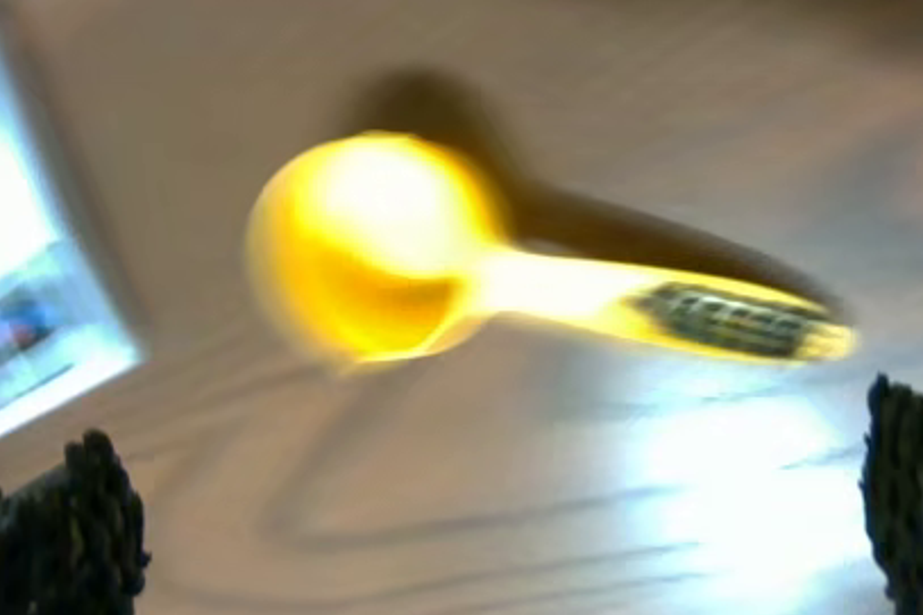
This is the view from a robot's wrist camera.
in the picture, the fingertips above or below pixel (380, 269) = below
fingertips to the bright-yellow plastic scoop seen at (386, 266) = 15cm
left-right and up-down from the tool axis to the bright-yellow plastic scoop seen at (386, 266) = 3cm left, 4cm down
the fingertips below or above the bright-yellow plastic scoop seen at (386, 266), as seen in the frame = below
